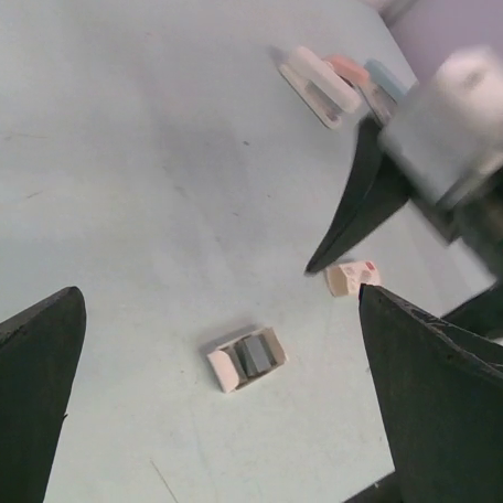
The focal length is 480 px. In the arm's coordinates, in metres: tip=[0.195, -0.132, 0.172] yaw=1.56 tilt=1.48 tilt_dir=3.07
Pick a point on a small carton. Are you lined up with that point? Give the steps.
Small carton: at (345, 276)
Going straight down, the gripper lands at: (62, 410)
Offset right in the image: about 0.229 m
Offset up in the image: about 0.143 m
Image right, in the arm's axes = (cos(yaw), sin(yaw)) = (cos(1.56), sin(1.56)) = (0.011, 1.000)
Image up, in the arm's axes = (-sin(yaw), cos(yaw)) = (-1.000, 0.011)
Move = offset right * image right + offset up * image up = 0.229 * (0.011, 1.000) + 0.143 * (-1.000, 0.011) = (-0.140, 0.231) m
Target = tip + move = (0.195, -0.132) + (-0.140, 0.231) = (0.055, 0.099) m
Distance to move = sqrt((-0.140)^2 + 0.231^2) = 0.270 m
Lined up (within 0.02 m)? 0.270 >= 0.02, so no
